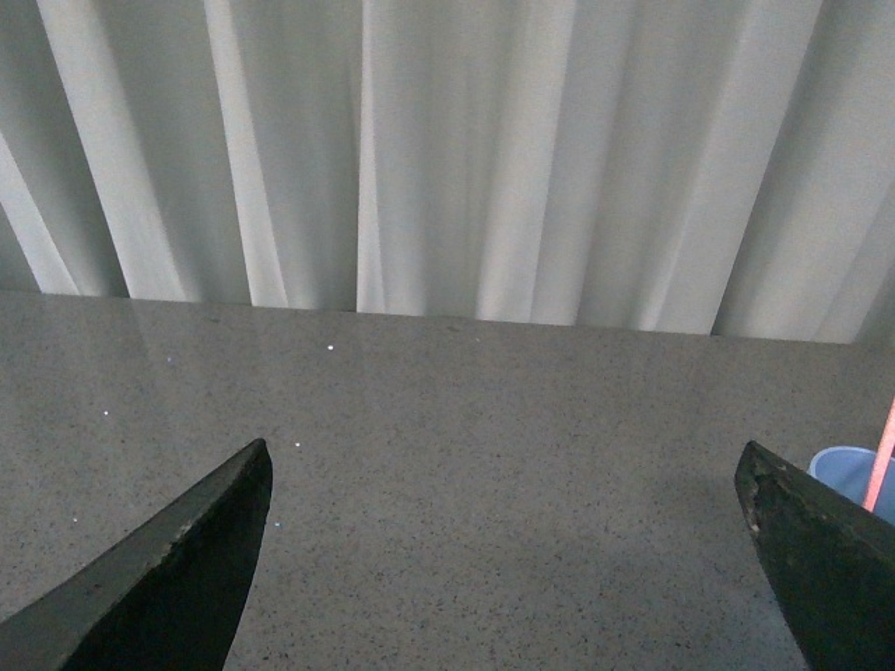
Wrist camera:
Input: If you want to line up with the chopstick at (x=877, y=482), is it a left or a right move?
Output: Right.
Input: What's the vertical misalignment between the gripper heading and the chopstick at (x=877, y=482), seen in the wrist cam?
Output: Down 14.8cm.
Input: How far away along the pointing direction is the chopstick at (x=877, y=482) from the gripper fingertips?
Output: Approximately 14.6cm.
